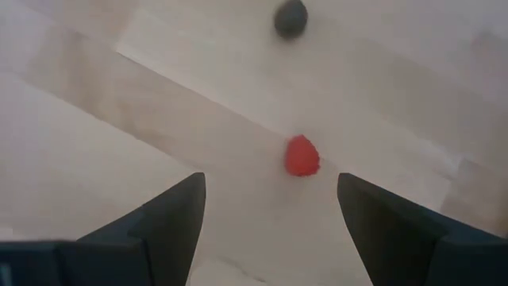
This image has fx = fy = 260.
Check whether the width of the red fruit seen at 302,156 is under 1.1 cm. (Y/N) N.
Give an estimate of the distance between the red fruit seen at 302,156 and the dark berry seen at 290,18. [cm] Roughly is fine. 10 cm.
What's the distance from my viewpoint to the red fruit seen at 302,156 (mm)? 174 mm.
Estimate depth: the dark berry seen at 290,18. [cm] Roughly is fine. 18 cm.
